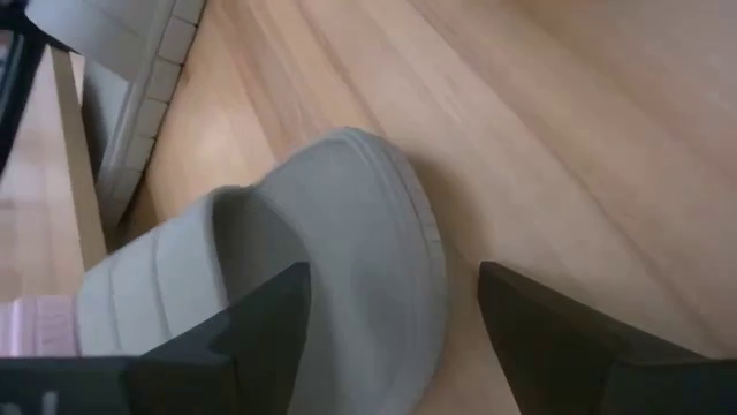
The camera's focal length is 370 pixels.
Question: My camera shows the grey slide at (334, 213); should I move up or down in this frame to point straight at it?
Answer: Up

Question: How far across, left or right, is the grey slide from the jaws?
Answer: 2.1 centimetres left

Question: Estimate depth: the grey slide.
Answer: 11.9 centimetres

